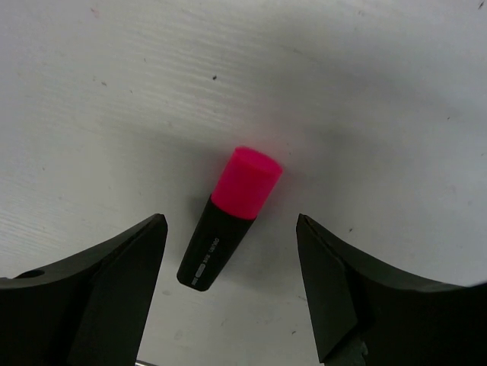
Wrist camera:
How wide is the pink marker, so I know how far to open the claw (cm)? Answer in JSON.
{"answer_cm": 2.6}
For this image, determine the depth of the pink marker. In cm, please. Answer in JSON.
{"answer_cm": 14.4}
